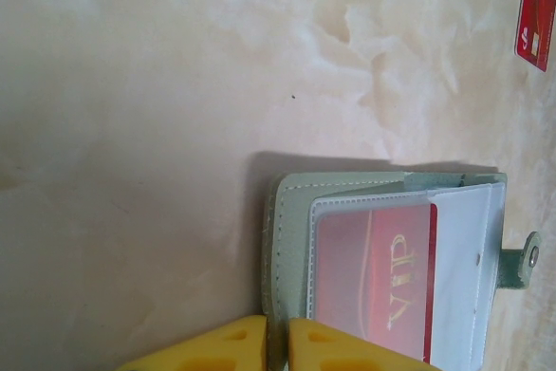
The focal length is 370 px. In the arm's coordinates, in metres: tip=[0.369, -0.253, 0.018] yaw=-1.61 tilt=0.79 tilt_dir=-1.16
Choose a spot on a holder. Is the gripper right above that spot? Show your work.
Holder: at (290, 243)
Where the gripper would land: (277, 334)
Gap right in the image ≈ 0.002 m
Gap up in the image ≈ 0.024 m
Image right, in the arm's axes = (cos(yaw), sin(yaw)) = (cos(-1.61), sin(-1.61)) = (-0.039, -0.999)
Image up, in the arm's axes = (-sin(yaw), cos(yaw)) = (0.999, -0.039)
Move = gap right × image right + gap up × image up = 0.002 × (-0.039, -0.999) + 0.024 × (0.999, -0.039) = (0.024, -0.003) m
Target = tip + move = (0.369, -0.253) + (0.024, -0.003) = (0.393, -0.256) m
Distance to move = √(0.024² + (-0.003)²) = 0.024 m
Lined up (within 0.02 m)? 0.024 ≥ 0.02, so no
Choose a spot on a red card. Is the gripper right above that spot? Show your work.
Red card: at (376, 281)
Where the gripper would land: (277, 334)
Gap right in the image ≈ 0.038 m
Gap up in the image ≈ 0.006 m
Image right, in the arm's axes = (cos(yaw), sin(yaw)) = (cos(-1.61), sin(-1.61)) = (-0.039, -0.999)
Image up, in the arm's axes = (-sin(yaw), cos(yaw)) = (0.999, -0.039)
Move = gap right × image right + gap up × image up = 0.038 × (-0.039, -0.999) + 0.006 × (0.999, -0.039) = (0.005, -0.038) m
Target = tip + move = (0.369, -0.253) + (0.005, -0.038) = (0.374, -0.291) m
Distance to move = √(0.005² + (-0.038)²) = 0.038 m
Lined up (within 0.02 m)? 0.038 ≥ 0.02, so no
